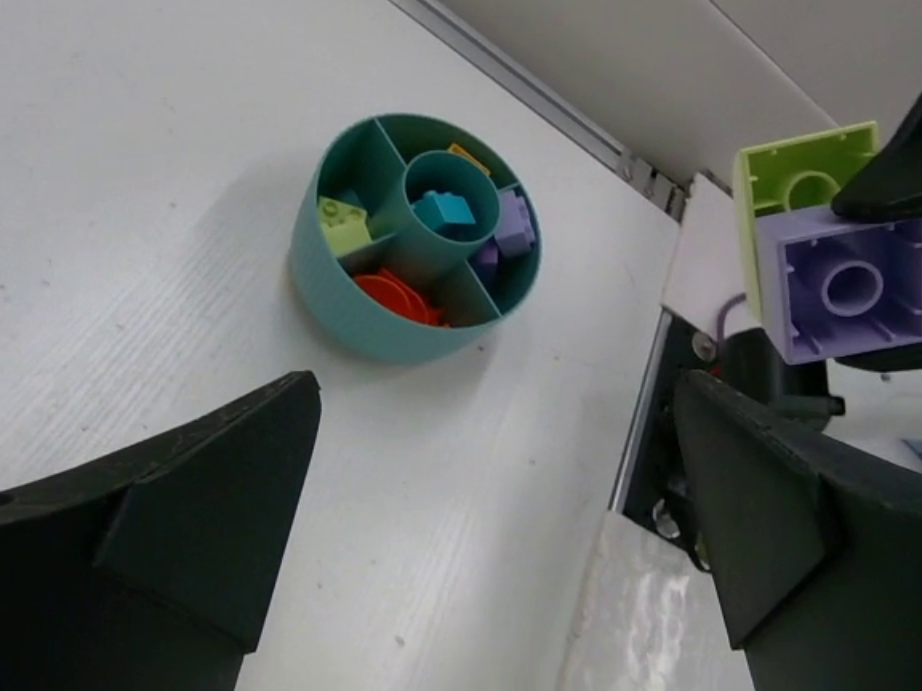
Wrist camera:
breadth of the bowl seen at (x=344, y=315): 0.15 m
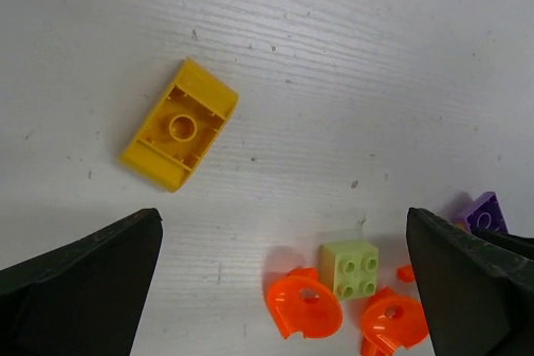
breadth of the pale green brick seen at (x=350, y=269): 0.04 m
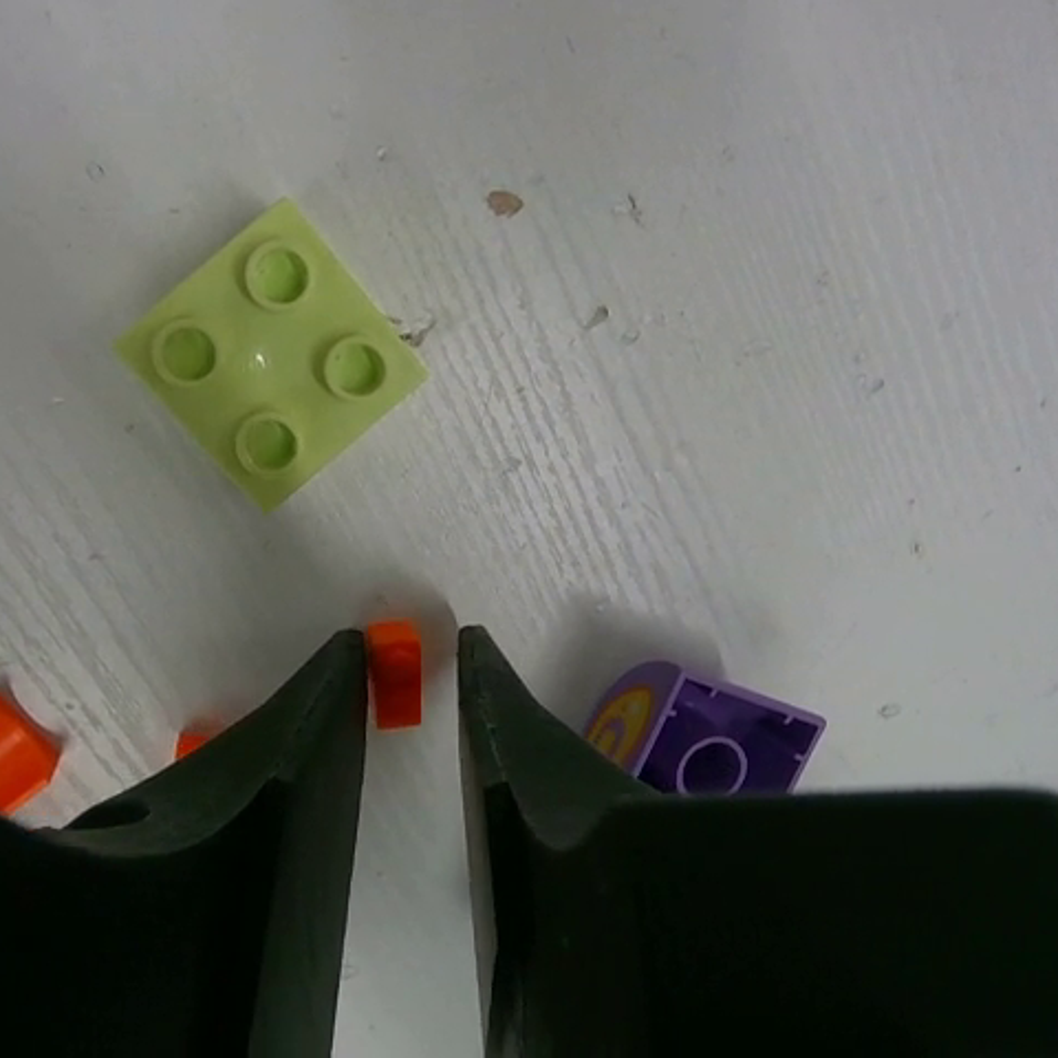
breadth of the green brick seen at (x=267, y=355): 0.03 m
